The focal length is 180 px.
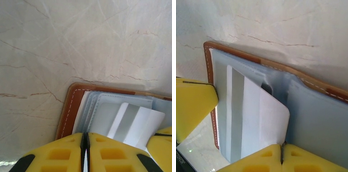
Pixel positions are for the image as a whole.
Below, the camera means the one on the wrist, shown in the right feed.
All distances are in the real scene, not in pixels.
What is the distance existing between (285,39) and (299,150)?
5.3cm

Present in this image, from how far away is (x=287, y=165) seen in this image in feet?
0.22

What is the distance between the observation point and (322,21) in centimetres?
7.1

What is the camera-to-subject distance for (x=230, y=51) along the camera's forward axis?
12.0cm

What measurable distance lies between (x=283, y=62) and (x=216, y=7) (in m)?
0.06

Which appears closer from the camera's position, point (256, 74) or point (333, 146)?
point (333, 146)

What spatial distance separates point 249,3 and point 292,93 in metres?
0.05

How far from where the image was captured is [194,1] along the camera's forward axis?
0.13 metres

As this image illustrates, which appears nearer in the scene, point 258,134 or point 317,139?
point 317,139

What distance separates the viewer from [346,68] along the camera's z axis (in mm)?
70

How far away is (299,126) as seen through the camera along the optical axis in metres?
0.08

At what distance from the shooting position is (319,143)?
7.6 cm

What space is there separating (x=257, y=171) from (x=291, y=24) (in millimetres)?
65

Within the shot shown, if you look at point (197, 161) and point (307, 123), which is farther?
point (197, 161)

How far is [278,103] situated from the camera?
8.2 centimetres

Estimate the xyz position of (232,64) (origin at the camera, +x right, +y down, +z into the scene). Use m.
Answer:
(-0.017, -0.013, 0.108)

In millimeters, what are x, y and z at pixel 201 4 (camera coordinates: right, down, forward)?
(-41, -55, 125)

